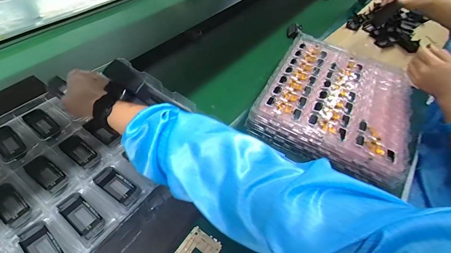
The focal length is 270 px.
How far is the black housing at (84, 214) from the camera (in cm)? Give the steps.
Edge pixels: (67, 199), (98, 233)
Real size ≈ 6.2 cm
Size in pixels = √((98 − 67)² + (233 − 199)²) = 46 px
Distance from the camera = focal length × real size / size in pixels = 270 × 6.2 / 46 = 36.4 cm
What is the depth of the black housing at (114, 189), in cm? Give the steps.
Edge pixels: (100, 173), (135, 200)
Real size ≈ 7.0 cm
Size in pixels = √((135 − 100)² + (200 − 173)²) = 44 px
Distance from the camera = focal length × real size / size in pixels = 270 × 7.0 / 44 = 43.0 cm
